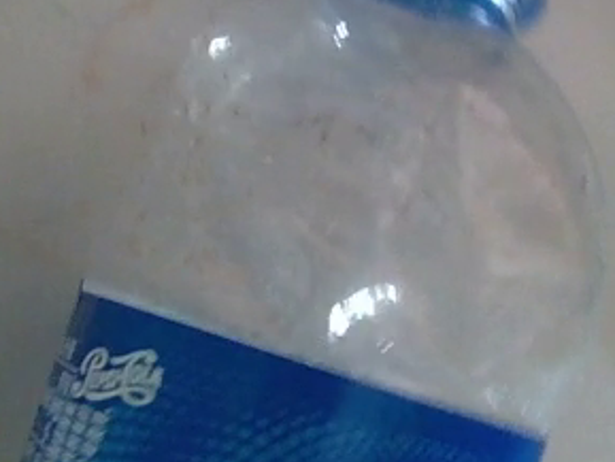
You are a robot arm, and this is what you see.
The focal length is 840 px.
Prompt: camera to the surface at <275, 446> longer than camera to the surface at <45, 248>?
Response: No.

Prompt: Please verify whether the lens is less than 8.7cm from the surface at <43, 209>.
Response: No.

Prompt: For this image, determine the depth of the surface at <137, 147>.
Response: Depth: 12.3cm.

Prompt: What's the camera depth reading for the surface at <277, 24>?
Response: Close to 12.9cm.

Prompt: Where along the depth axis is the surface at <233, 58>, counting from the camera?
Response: Approximately 12.7cm.

